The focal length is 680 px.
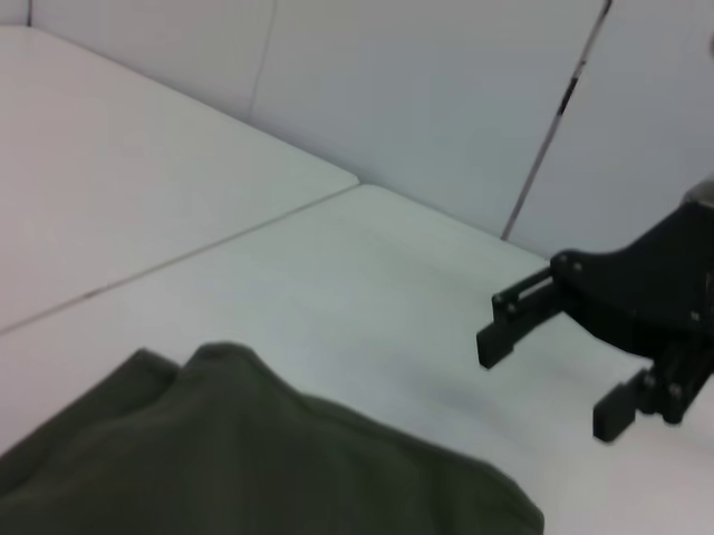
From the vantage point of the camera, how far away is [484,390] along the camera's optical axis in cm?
51.4

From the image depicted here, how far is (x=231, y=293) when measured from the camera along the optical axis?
526 millimetres

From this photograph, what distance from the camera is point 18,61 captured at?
2.809ft

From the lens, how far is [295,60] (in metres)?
0.887

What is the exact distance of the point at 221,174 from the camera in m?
0.736

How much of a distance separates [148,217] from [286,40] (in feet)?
1.293

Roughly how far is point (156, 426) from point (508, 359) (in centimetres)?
30.7

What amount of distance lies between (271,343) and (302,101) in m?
0.501

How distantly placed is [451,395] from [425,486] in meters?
0.116

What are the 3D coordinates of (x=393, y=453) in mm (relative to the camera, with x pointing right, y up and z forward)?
(26, -108, 404)

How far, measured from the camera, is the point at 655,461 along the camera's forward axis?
49.8 cm

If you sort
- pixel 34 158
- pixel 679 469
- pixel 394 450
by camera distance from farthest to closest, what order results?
pixel 34 158 > pixel 679 469 > pixel 394 450

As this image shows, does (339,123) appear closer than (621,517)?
No

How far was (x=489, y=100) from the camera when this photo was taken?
2.626ft

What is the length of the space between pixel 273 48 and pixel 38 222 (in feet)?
1.527

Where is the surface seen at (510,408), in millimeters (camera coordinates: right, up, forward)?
(118, -101, 502)

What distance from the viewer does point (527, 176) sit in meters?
0.809

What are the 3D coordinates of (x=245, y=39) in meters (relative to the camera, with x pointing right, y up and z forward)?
(-0.137, 0.309, 0.906)

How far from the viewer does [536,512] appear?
1.329 feet

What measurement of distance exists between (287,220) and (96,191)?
0.181 meters

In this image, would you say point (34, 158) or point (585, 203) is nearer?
point (34, 158)

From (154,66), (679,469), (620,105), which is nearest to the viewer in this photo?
(679,469)
